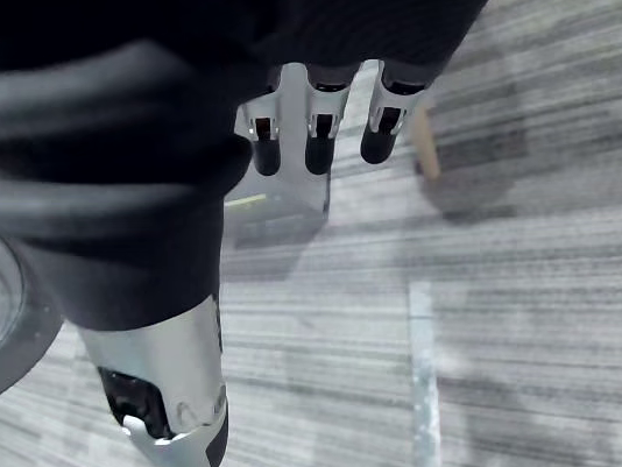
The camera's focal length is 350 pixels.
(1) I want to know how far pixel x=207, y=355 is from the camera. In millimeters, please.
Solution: About 79 millimeters
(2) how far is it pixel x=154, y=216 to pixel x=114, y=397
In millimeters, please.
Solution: About 47 millimeters
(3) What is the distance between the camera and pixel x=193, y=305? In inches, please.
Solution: About 3 inches
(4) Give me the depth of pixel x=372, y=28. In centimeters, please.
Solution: About 6 centimeters
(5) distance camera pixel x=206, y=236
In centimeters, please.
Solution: About 7 centimeters
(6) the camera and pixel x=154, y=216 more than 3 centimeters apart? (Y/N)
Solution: Y
